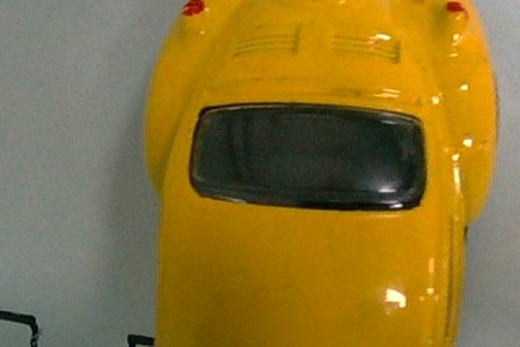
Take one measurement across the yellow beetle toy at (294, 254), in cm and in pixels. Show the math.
Actual size ≈ 3.7 cm
Opposite edges: (158, 239), (462, 273)
Size in the image = √((462 − 158)² + (273 − 239)²) = 306 px
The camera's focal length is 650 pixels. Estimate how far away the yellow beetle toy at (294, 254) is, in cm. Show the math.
Distance = focal length × actual size / size in the image = 650 × 3.7 / 306 = 7.9 cm
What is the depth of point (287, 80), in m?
0.078
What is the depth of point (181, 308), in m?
0.081
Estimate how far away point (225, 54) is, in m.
0.083
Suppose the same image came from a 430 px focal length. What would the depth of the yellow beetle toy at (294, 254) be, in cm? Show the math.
Distance = focal length × actual size / size in the image = 430 × 3.7 / 306 = 5.2 cm
